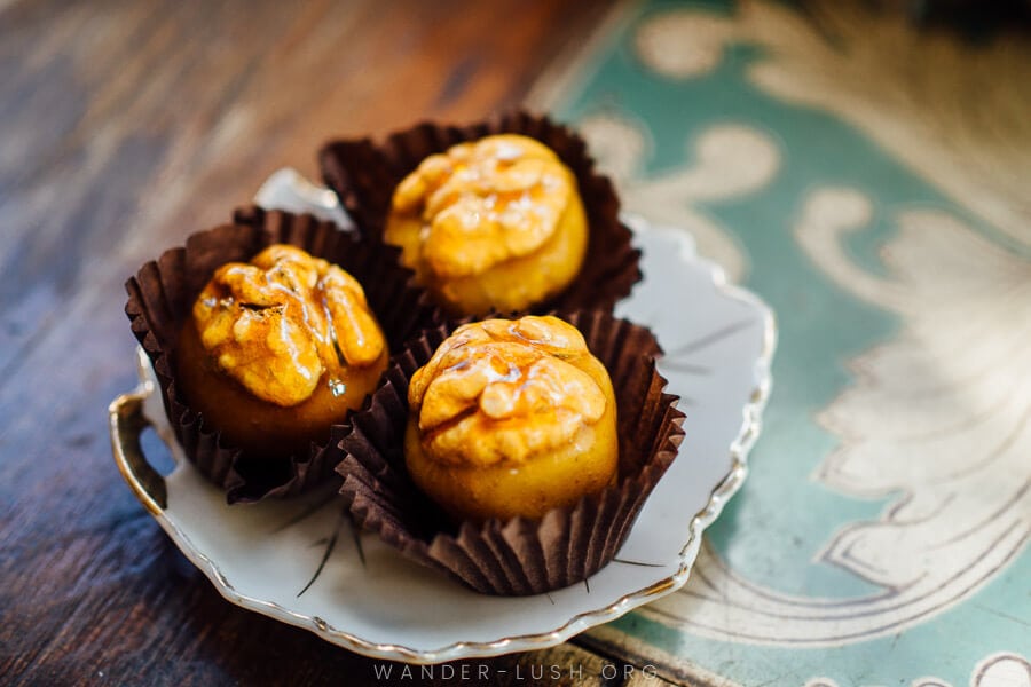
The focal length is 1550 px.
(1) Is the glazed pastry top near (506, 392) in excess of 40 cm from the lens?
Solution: Nope
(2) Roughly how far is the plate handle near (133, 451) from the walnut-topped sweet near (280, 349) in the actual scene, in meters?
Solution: About 0.041 m, straight-line.
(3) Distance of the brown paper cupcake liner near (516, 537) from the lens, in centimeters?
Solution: 27.5 cm or so.
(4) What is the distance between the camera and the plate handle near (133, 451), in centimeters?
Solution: The plate handle near (133, 451) sits about 31.2 cm away.
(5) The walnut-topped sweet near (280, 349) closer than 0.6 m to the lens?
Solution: Yep
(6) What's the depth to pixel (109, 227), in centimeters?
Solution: Estimated at 38.3 cm.
